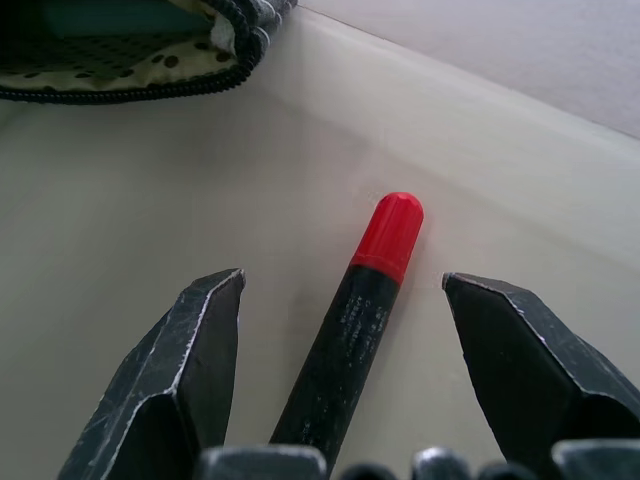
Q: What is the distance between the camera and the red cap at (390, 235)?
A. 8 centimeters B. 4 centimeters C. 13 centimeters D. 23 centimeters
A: C.
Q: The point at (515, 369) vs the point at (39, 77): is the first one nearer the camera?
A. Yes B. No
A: A.
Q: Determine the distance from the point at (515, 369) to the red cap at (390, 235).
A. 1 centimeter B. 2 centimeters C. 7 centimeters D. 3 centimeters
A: C.
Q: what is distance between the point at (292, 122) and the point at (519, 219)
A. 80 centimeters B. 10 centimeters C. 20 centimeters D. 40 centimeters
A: B.
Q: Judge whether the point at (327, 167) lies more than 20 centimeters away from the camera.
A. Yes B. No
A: B.
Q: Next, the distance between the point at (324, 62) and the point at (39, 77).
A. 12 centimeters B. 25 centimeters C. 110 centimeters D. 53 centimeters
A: A.
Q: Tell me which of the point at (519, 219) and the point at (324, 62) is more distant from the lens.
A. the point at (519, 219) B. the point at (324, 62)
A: B.
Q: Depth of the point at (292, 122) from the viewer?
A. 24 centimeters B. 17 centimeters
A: B.
